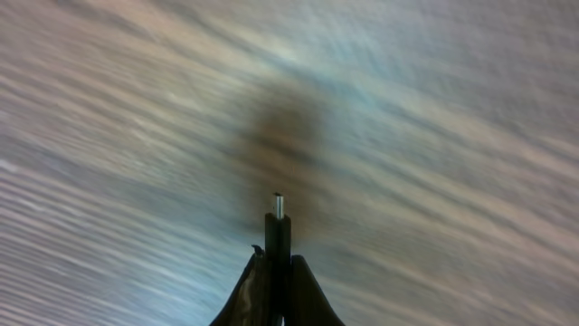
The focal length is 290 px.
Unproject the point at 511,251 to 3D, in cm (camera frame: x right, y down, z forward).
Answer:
(9.4, 3.8, 12.2)

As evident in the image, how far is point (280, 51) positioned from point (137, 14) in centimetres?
5.8

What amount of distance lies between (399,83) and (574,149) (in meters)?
0.076

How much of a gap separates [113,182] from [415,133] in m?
0.125

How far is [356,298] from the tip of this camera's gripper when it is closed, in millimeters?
49

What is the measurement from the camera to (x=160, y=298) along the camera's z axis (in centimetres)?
12.6

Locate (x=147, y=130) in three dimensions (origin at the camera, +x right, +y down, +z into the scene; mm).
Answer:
(-57, -12, 119)

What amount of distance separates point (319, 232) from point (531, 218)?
0.088 metres

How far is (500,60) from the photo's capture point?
11.4 cm

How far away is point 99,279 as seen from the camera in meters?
0.125

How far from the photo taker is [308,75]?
116mm

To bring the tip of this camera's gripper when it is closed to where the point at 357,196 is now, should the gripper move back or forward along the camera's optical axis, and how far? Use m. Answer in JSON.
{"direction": "forward", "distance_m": 0.026}

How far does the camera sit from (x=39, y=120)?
0.390ft

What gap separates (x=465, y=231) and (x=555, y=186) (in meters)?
0.041

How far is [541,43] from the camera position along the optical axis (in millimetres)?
114

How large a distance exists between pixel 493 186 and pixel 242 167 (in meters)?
0.103

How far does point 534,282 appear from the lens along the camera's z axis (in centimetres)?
12.3

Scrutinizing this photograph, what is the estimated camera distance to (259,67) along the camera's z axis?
115 millimetres

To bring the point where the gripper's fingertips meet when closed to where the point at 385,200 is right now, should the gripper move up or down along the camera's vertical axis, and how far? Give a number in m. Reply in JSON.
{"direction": "up", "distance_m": 0.019}

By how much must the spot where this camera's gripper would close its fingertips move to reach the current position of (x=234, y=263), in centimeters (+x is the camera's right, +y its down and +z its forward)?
(-2.2, 0.8, 2.9)

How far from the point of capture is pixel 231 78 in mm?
116

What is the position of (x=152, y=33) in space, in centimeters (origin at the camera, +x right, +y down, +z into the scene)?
(-5.3, -5.1, 11.5)
